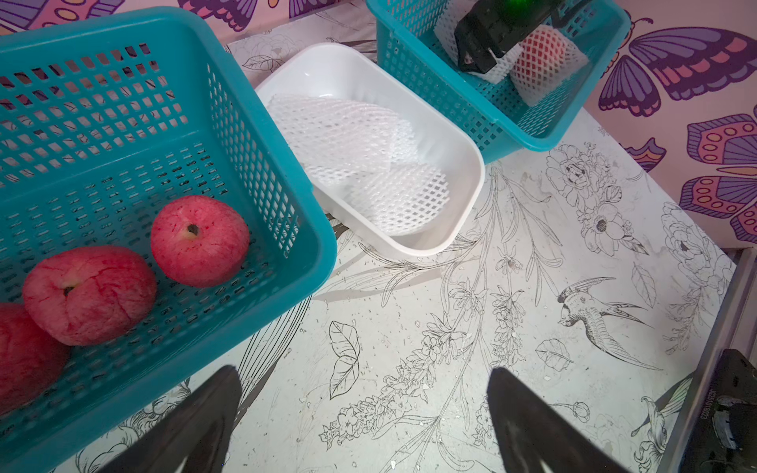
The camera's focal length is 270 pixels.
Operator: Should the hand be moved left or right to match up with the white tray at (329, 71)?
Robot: Left for the white tray at (329, 71).
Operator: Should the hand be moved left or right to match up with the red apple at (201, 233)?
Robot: Left for the red apple at (201, 233).
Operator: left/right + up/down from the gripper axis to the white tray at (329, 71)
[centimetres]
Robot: Move 4.5cm to the left and 10.6cm up.
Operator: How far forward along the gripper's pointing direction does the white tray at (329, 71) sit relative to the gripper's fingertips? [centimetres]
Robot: 31.6cm ahead.
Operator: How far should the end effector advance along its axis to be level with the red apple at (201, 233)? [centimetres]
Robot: Looks like 12.2cm.
